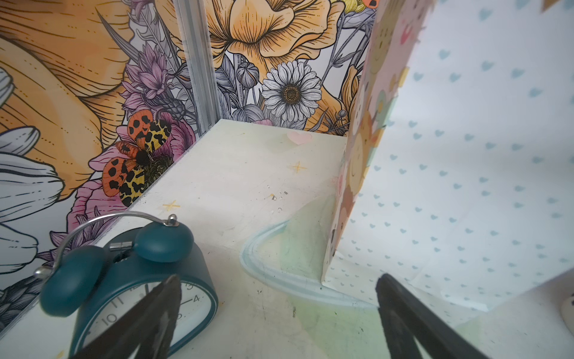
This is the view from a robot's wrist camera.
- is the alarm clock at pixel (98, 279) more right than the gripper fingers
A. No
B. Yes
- A
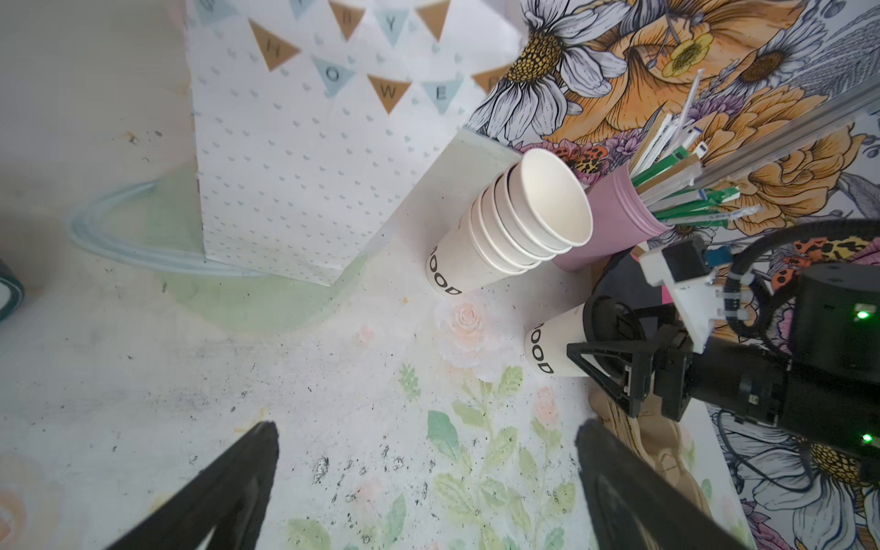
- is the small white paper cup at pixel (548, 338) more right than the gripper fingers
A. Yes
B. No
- A
